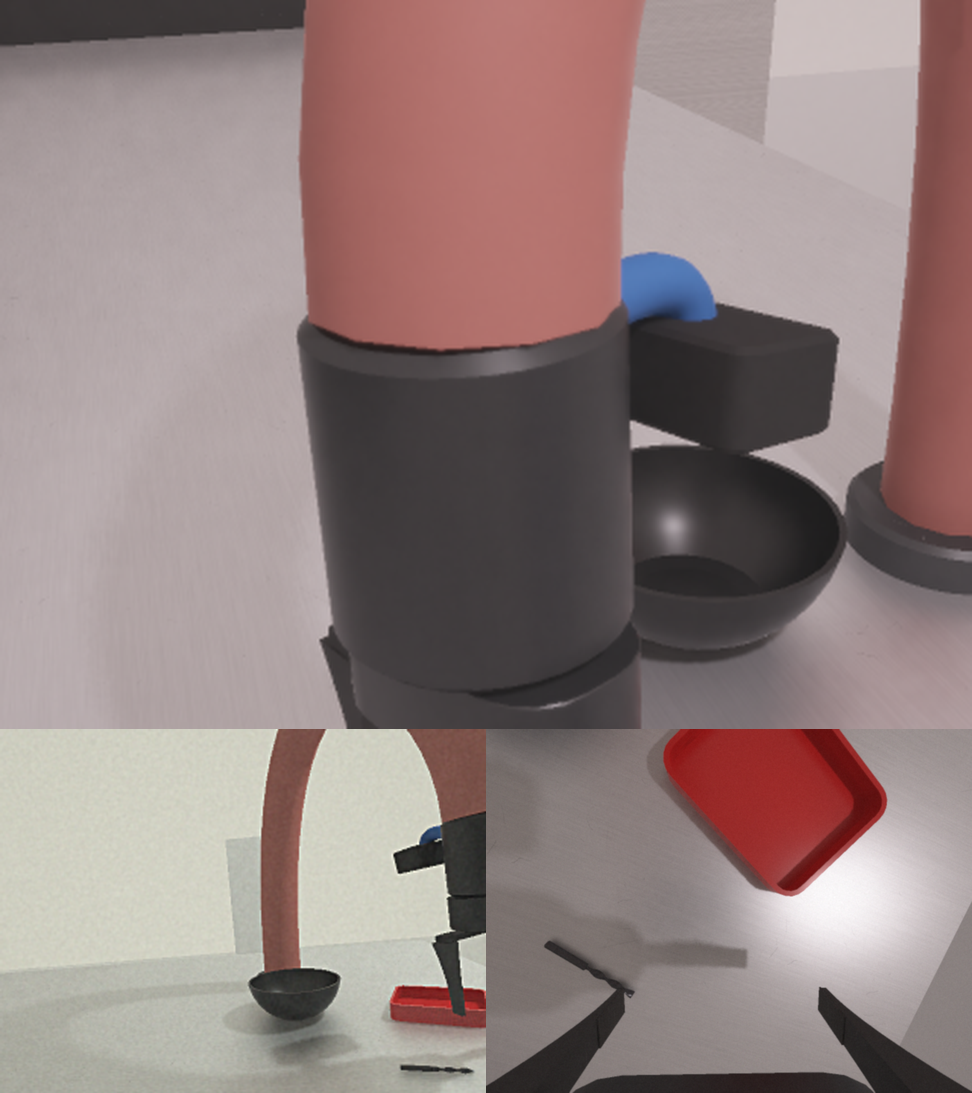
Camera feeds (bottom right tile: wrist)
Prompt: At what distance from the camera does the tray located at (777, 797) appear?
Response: Approximately 16.7 cm.

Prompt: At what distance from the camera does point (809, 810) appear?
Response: Approximately 17.0 cm.

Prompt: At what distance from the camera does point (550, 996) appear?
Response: Approximately 17.4 cm.

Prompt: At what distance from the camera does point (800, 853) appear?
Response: Approximately 17.3 cm.

